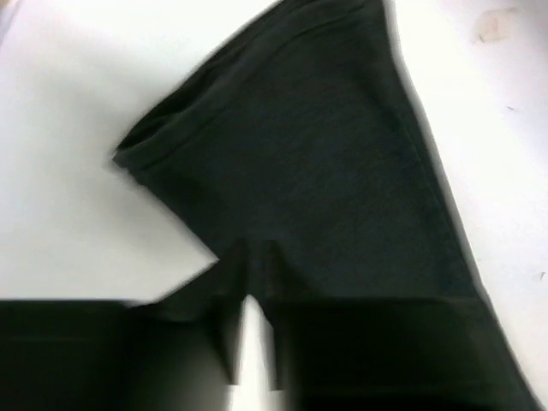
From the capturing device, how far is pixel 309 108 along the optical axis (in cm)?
25.0

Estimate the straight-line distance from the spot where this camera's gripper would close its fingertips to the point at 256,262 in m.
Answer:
0.13

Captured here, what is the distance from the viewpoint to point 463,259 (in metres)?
0.33

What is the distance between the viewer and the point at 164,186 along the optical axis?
25.1 centimetres

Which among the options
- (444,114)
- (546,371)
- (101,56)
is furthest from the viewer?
(546,371)

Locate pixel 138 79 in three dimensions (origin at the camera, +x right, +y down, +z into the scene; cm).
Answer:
(-8.9, -8.8, 22.7)

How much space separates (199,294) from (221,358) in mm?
24

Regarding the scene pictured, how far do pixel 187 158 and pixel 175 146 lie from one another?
1.2cm

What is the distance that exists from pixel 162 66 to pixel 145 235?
0.13 m

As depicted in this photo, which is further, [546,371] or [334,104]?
[546,371]

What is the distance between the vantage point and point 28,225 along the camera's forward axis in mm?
248

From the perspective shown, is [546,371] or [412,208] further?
[546,371]

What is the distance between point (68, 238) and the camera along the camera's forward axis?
0.841ft

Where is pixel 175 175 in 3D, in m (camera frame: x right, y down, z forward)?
(-0.069, -0.024, 0.249)

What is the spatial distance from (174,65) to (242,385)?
30.1 centimetres

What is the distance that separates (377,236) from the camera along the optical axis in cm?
29.6

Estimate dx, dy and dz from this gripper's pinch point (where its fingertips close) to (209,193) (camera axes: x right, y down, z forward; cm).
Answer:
(-4.0, -2.8, 10.9)

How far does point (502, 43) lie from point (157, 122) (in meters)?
0.28

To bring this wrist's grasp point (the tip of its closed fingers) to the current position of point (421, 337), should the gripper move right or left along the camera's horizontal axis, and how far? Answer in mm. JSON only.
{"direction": "right", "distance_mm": 20}

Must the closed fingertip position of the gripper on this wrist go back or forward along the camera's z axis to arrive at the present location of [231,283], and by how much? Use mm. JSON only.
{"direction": "back", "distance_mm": 36}

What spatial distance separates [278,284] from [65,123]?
0.698 feet

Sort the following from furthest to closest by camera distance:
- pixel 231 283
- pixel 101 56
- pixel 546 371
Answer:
pixel 546 371 → pixel 101 56 → pixel 231 283

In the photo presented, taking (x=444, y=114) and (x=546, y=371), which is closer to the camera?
(x=444, y=114)

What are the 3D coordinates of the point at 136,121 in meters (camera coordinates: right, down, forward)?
(-0.093, -0.061, 0.236)

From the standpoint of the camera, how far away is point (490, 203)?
0.31 m

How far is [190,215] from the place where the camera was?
262mm

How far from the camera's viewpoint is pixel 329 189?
0.897ft
